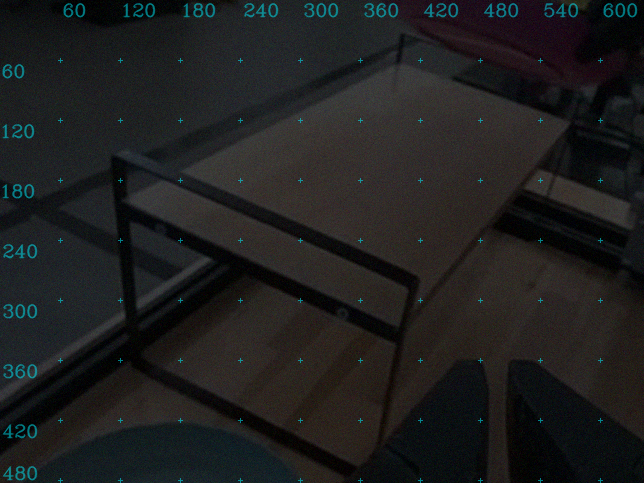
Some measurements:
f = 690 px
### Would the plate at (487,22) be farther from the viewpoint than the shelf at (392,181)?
no

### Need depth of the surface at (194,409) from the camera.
It's about 51 centimeters away.

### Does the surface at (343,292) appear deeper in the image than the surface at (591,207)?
no

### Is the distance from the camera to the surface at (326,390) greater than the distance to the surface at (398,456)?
yes

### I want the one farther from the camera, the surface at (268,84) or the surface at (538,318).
I'd go with the surface at (268,84).

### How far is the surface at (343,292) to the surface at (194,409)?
Somewhere around 18 centimeters.

